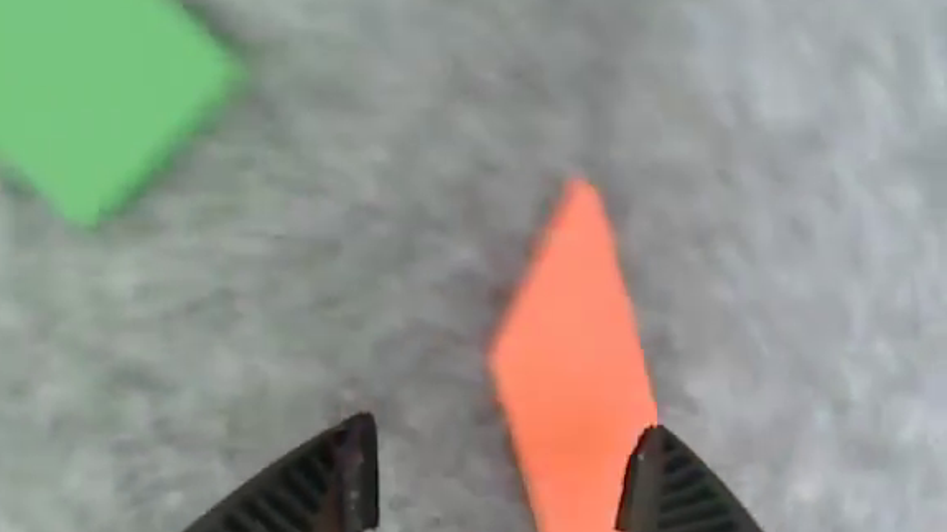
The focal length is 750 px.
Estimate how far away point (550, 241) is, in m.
0.14
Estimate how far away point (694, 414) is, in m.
0.14
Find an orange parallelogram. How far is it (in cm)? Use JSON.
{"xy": [569, 368], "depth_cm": 13.9}
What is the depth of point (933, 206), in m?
0.14
